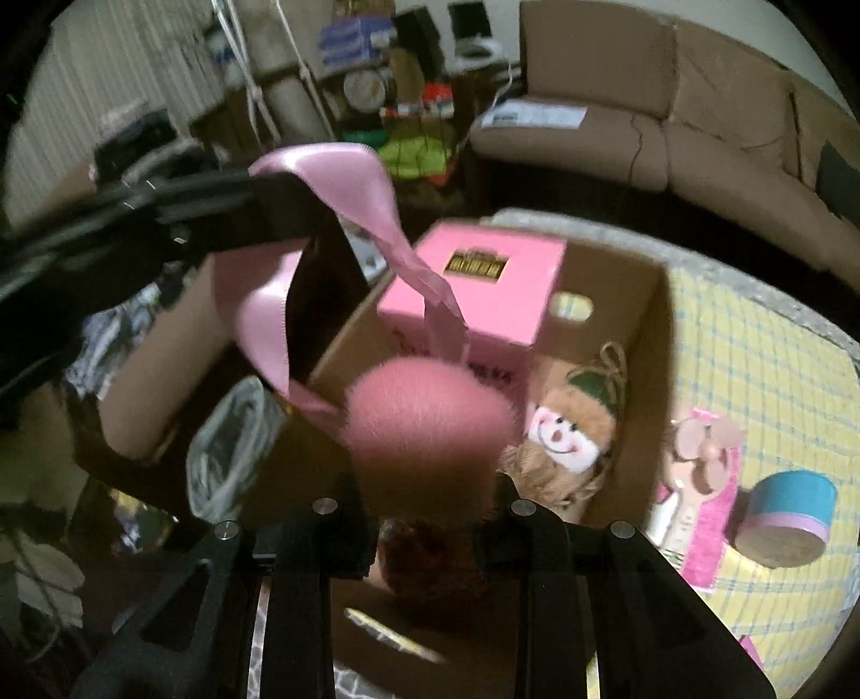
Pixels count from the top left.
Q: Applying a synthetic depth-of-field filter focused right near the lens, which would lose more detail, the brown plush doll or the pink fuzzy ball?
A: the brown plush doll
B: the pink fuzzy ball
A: A: the brown plush doll
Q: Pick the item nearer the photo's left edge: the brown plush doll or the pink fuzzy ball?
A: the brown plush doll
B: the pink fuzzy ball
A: B: the pink fuzzy ball
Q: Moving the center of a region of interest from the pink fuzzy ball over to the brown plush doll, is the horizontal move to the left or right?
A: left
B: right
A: B: right
